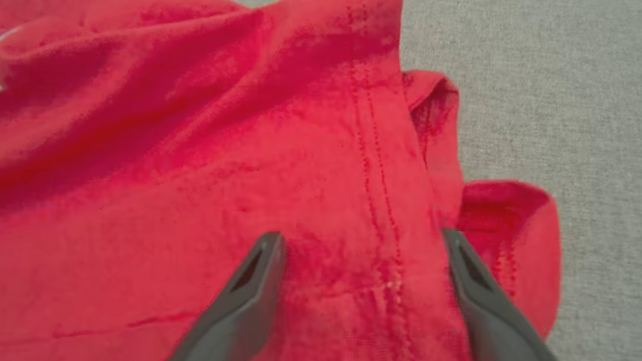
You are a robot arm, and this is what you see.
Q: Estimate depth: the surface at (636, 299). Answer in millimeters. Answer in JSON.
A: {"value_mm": 109}
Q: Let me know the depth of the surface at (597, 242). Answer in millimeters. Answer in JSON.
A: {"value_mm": 121}
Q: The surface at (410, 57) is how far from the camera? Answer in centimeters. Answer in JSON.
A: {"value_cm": 18.3}
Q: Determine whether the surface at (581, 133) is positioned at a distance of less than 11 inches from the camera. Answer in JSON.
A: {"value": true}
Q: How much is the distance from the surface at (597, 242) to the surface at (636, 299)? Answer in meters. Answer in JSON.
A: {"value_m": 0.021}
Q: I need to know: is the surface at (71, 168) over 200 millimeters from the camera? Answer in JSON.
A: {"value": false}
